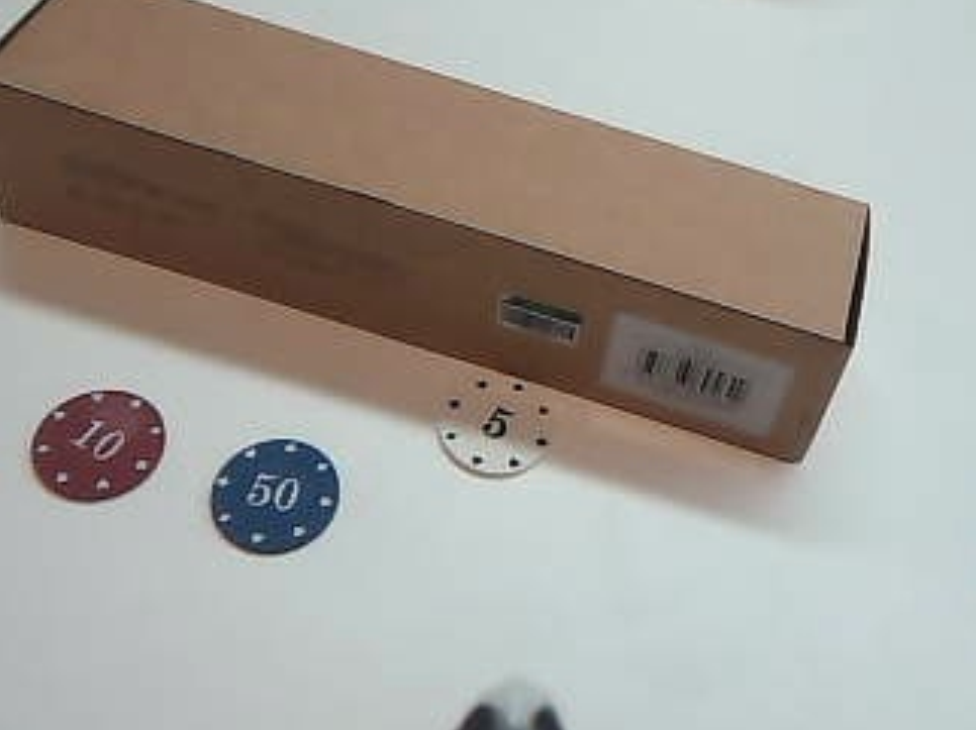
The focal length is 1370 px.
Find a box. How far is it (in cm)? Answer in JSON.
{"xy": [416, 201], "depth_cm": 43.7}
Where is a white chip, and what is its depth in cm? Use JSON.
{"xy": [498, 428], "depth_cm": 46.0}
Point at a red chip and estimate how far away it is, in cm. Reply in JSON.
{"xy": [98, 440], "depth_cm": 43.3}
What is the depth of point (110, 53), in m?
0.457
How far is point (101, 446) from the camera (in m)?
0.432
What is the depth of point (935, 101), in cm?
61.7
